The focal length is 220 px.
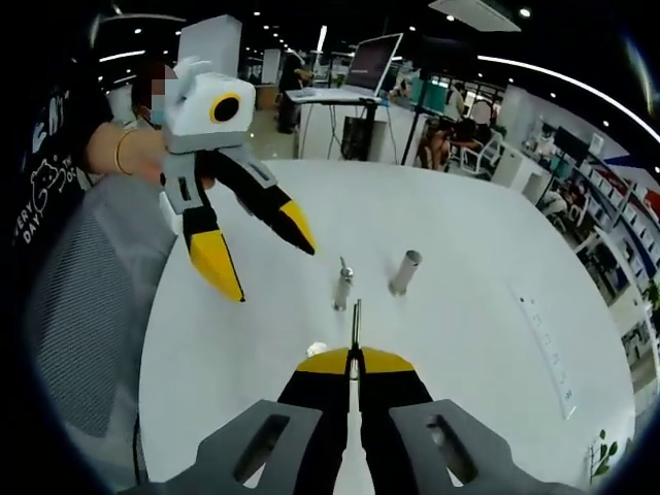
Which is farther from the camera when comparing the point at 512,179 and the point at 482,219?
the point at 512,179

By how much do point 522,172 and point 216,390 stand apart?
365.4 centimetres

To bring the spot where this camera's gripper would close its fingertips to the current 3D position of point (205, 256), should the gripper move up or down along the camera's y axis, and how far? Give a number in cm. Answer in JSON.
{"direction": "up", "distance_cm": 5.9}

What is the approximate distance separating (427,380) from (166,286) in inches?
13.73

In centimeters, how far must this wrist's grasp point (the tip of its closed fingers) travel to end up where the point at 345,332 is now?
10.9

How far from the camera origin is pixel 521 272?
0.345 m

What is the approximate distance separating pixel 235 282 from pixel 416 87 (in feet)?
6.535

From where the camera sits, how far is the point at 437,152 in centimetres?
180.9

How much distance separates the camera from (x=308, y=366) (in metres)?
0.085

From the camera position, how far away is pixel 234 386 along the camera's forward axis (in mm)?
166

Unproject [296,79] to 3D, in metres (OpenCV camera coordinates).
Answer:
(-0.764, -2.751, 2.650)

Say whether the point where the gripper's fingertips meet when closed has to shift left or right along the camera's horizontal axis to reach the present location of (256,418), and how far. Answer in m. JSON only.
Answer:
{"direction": "left", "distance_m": 0.029}

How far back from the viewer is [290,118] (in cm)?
300.6

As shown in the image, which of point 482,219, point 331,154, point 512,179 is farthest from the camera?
point 512,179

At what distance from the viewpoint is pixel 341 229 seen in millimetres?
352

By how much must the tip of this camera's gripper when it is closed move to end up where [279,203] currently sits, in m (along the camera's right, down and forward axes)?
(-0.055, -0.100, 0.042)

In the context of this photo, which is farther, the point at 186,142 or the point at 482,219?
the point at 482,219

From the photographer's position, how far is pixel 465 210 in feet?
1.551

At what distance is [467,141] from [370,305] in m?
2.305

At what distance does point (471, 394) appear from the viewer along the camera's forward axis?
182mm

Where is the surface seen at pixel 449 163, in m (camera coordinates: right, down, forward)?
(1.058, -0.886, 1.897)

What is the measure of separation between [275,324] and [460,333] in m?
0.229

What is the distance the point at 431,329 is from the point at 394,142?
2.066 metres

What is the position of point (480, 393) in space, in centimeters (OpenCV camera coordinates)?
(16.3, 17.1, 18.3)

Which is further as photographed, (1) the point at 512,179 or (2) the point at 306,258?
(1) the point at 512,179

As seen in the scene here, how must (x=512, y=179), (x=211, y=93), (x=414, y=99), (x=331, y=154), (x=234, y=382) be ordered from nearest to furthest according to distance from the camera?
(x=211, y=93) → (x=234, y=382) → (x=414, y=99) → (x=331, y=154) → (x=512, y=179)

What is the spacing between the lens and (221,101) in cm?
11.4
